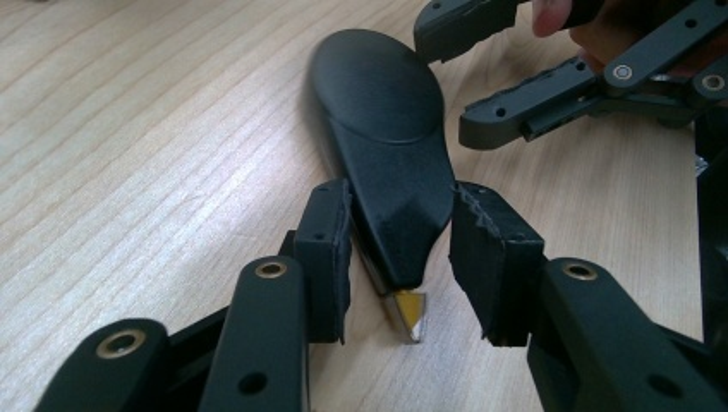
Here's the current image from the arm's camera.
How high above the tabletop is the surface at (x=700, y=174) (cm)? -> about 0.0 cm
